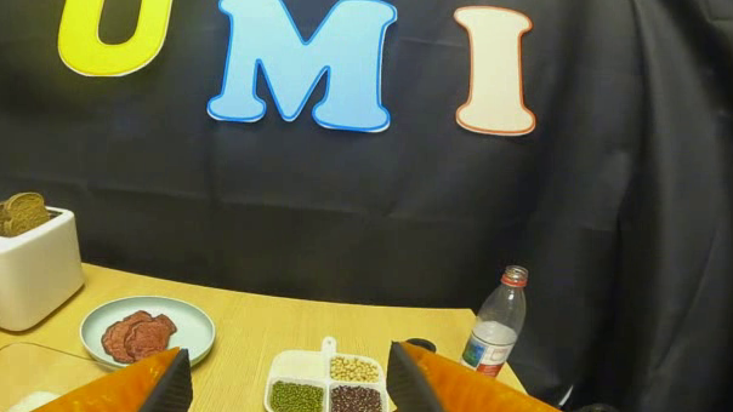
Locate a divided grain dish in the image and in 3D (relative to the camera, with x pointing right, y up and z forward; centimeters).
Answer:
[322,388], at (-4.6, -27.4, 46.1)

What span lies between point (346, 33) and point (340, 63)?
0.072m

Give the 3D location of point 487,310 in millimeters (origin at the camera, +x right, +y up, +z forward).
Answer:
(154, -145, 451)

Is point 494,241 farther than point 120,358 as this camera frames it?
Yes

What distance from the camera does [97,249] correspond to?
0.722 metres

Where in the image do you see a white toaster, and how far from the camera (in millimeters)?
(21, 273), 378 millimeters

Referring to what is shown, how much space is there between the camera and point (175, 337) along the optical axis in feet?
1.660

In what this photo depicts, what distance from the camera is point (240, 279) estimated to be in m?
0.763

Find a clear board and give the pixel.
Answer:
(3, 376)

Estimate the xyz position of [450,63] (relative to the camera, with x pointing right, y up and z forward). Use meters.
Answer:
(0.176, 0.308, 0.703)

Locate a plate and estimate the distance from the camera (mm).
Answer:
[185, 316], 557 mm

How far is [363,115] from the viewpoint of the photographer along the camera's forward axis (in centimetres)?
71.5

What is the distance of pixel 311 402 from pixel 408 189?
46.9 centimetres

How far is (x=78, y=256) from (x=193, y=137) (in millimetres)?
345

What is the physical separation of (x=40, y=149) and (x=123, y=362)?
2.044ft

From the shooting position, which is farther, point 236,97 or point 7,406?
point 236,97

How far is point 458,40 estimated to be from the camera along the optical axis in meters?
0.695

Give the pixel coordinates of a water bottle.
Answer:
[495,326]

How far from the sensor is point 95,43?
61.0cm

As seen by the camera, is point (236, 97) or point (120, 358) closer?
point (120, 358)

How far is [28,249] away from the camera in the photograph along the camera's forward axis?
39.3 centimetres

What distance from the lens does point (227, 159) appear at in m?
0.709
